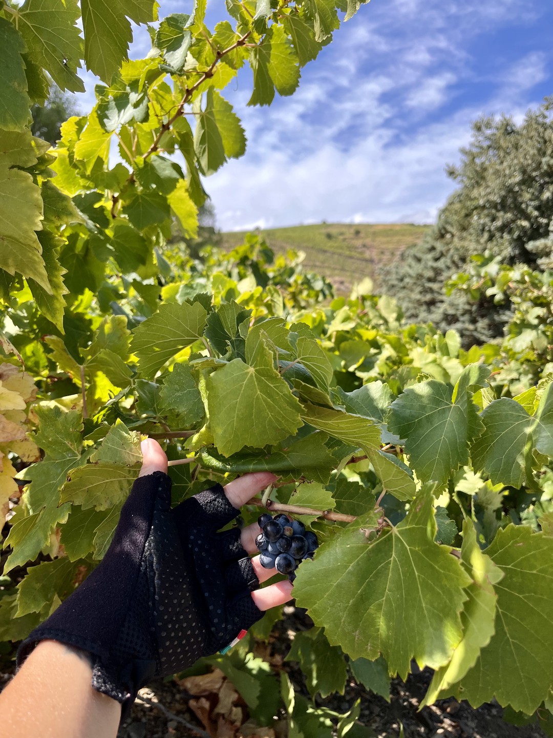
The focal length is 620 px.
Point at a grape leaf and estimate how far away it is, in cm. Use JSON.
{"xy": [388, 592], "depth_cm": 36.4}
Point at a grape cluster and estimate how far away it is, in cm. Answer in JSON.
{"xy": [284, 543], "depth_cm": 41.9}
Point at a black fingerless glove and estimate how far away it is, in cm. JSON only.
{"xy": [157, 591], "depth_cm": 42.0}
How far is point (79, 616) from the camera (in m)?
0.40
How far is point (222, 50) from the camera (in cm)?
62.3
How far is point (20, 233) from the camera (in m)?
0.40
